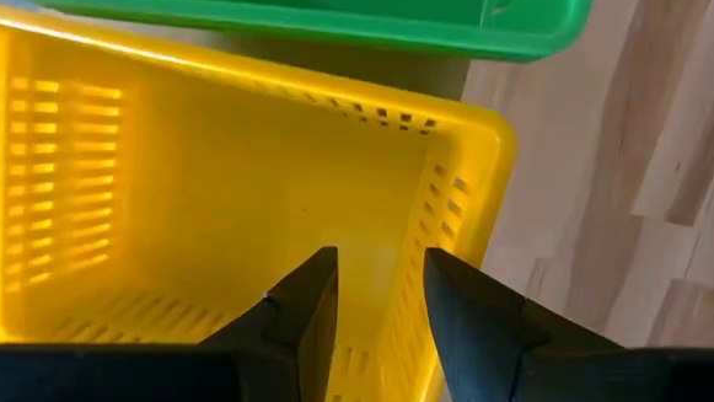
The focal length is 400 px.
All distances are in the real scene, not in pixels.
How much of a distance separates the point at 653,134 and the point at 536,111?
8.4cm

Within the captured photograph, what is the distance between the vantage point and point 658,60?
0.278 meters

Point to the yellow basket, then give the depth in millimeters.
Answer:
(202, 207), 228 millimeters

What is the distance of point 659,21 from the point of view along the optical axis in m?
0.273

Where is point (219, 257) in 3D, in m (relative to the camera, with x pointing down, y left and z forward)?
(0.033, 0.080, 0.231)

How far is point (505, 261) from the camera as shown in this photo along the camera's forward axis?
1.048 ft

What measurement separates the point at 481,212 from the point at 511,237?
0.214m

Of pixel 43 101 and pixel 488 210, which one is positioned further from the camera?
pixel 43 101

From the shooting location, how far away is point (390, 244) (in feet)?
0.718

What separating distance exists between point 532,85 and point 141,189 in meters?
0.274

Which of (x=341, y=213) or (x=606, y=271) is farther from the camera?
(x=606, y=271)

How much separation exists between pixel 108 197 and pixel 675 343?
1.371 feet

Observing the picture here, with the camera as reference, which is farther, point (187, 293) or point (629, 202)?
point (629, 202)

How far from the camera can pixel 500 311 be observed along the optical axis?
0.228ft

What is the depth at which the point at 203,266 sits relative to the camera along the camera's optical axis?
233 millimetres

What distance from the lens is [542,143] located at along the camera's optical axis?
299mm

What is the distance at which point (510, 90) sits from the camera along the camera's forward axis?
29.5 centimetres

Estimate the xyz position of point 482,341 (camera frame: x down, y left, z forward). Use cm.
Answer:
(2.5, -2.2, 7.1)
